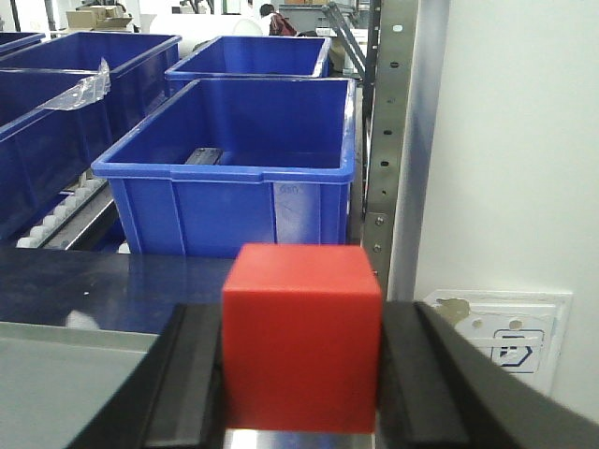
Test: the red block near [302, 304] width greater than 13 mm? Yes.
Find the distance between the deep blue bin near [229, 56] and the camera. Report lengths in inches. 55.3 in.
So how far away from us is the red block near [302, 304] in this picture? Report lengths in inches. 3.5 in.
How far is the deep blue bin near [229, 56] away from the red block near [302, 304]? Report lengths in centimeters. 141.6 cm.
